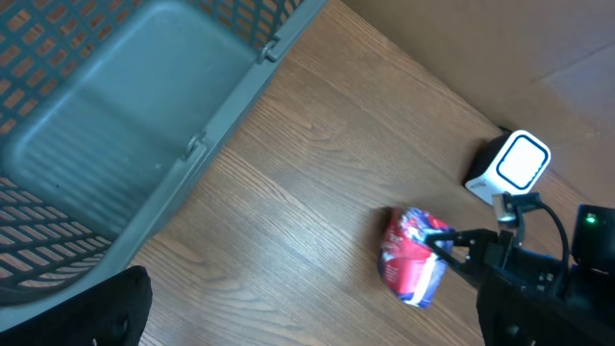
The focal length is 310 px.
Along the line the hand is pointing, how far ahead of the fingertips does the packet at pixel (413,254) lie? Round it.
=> Approx. 28 centimeters
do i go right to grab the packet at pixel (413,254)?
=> Yes
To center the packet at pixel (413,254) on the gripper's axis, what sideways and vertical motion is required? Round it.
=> 15 centimeters right, 23 centimeters down
